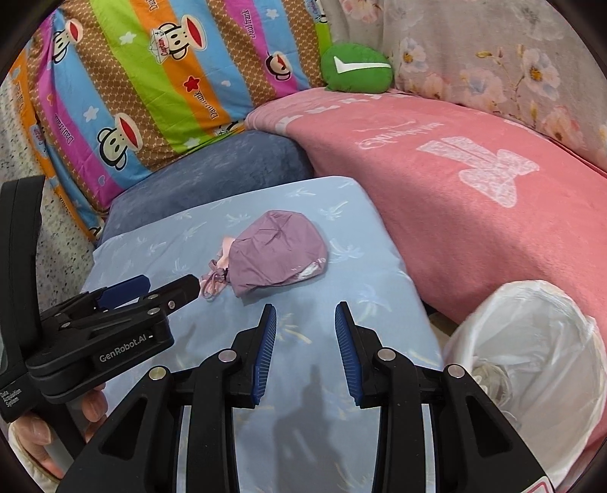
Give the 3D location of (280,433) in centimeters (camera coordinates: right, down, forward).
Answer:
(-2.1, 15.4, 15.9)

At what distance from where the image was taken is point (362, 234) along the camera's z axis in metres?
0.313

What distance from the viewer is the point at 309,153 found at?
61.9 centimetres

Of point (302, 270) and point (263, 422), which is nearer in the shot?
point (263, 422)

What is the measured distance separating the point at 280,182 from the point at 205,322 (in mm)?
550

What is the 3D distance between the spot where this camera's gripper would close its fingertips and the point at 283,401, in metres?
0.110

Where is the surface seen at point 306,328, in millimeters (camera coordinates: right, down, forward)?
(1, 75, 232)

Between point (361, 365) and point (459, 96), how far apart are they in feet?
3.494

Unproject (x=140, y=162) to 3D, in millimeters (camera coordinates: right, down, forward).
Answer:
(-658, -370, 714)

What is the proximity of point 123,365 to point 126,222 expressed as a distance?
649mm

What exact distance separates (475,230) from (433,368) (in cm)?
20.2

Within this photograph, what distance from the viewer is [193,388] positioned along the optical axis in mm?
65

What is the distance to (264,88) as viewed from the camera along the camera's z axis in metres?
0.824

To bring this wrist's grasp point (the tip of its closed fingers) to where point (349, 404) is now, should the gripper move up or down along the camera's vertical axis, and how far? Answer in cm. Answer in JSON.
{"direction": "down", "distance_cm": 9.2}

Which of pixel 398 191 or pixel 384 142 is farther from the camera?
pixel 384 142

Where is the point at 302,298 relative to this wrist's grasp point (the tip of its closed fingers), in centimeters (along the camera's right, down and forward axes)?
(-0.4, 1.1, 13.0)

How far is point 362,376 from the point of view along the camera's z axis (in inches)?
2.77

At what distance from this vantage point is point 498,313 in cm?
19.2

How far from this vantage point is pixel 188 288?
0.148 metres

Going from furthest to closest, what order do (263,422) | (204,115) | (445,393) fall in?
1. (204,115)
2. (263,422)
3. (445,393)

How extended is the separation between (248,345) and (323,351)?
143 mm

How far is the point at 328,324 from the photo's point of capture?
0.231 meters

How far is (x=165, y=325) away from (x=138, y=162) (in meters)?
0.946

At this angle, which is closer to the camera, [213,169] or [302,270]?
[302,270]

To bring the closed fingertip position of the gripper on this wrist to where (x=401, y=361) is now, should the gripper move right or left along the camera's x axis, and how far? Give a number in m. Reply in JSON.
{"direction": "right", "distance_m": 0.033}

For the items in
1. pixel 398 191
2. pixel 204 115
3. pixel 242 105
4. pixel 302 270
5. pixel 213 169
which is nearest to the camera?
pixel 302 270

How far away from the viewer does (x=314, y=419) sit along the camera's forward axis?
165 mm
